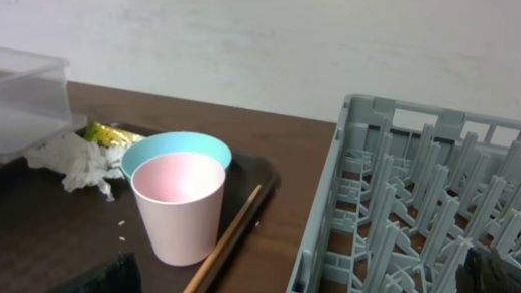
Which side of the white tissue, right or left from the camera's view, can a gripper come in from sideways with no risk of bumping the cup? Left
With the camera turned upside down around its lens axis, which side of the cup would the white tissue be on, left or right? Right
